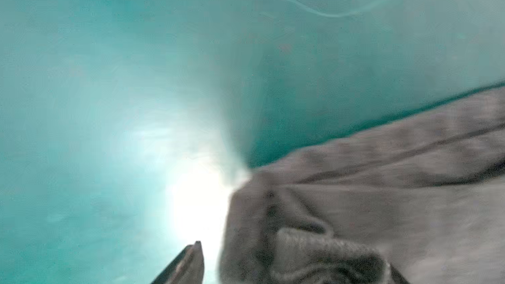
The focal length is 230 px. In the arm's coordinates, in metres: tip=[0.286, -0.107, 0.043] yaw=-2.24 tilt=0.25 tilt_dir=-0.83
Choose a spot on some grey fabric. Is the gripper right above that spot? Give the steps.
Grey fabric: pixel (458, 167)
Going straight down, the gripper lands at: (280, 214)
Gap right in the picture ≈ 0.098 m
Gap up in the picture ≈ 0.026 m
Picture right, in the arm's axes = (cos(yaw), sin(yaw)) = (cos(-2.24), sin(-2.24)) = (-0.620, -0.784)
Picture up, in the arm's axes = (-sin(yaw), cos(yaw)) = (0.784, -0.620)
Move = gap right × picture right + gap up × picture up = 0.098 × (-0.620, -0.784) + 0.026 × (0.784, -0.620) = (-0.040, -0.093) m
Target = tip + move = (0.286, -0.107) + (-0.040, -0.093) = (0.246, -0.200) m
Distance to move = √((-0.040)² + (-0.093)²) = 0.101 m
Lined up (within 0.02 m)? 0.101 ≥ 0.02, so no
